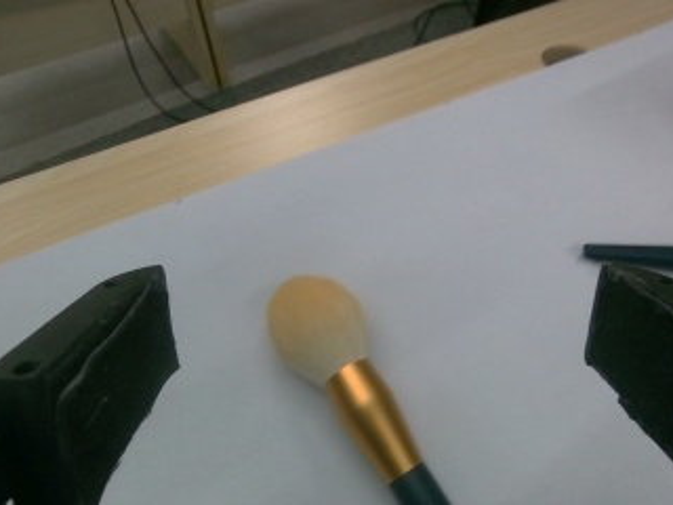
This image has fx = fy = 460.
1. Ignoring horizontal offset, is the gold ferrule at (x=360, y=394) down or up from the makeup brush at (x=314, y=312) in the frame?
down
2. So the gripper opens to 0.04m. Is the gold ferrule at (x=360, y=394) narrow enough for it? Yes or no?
yes
